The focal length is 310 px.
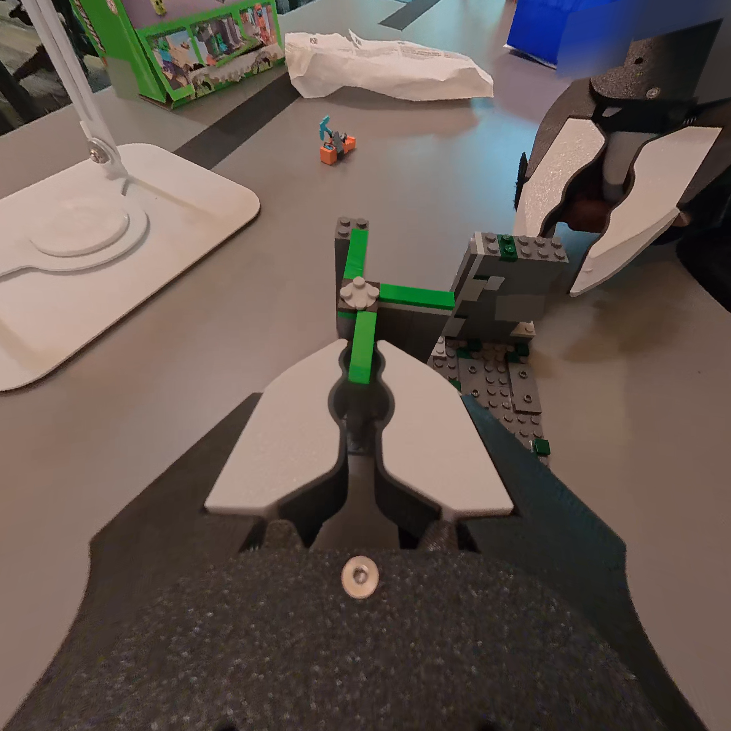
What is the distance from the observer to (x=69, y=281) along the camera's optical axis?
20.9 centimetres

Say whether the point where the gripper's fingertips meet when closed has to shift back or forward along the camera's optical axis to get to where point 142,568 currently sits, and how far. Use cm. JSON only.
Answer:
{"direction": "back", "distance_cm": 9.1}

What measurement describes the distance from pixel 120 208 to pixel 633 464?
1.289 ft

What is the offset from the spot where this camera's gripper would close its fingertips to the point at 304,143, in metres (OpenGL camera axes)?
(-0.063, 0.224, -0.179)

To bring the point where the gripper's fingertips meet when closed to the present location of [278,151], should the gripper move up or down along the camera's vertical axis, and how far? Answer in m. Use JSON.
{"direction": "up", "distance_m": 0.209}

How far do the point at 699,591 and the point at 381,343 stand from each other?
0.650ft

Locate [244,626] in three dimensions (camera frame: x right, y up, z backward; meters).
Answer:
(-0.017, -0.037, -0.043)

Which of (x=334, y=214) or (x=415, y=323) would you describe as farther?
(x=334, y=214)

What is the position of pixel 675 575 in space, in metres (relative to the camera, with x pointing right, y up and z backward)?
(0.154, -0.104, -0.152)

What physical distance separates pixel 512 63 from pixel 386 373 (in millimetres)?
659

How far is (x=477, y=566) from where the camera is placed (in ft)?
0.167

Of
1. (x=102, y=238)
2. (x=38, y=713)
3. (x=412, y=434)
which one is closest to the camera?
(x=38, y=713)

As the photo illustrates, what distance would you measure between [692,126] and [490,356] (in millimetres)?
148

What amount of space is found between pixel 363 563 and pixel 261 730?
0.022 metres

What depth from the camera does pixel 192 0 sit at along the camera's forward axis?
0.306 meters

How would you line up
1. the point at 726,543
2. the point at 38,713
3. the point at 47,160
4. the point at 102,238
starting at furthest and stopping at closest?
the point at 47,160 → the point at 102,238 → the point at 726,543 → the point at 38,713

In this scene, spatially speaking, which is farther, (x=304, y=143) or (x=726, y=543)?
(x=304, y=143)

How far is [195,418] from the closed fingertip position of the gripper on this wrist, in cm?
10.7

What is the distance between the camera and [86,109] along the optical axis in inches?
8.96

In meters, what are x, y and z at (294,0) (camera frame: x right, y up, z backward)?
(-0.530, 2.721, -2.289)

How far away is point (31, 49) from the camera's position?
1.818 m

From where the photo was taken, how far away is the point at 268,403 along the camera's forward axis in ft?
0.293

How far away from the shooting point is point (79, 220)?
0.227m

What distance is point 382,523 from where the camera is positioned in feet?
0.509

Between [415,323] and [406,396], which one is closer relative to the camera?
[406,396]

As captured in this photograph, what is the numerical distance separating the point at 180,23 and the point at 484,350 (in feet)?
1.431

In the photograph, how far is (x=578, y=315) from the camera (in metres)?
0.231
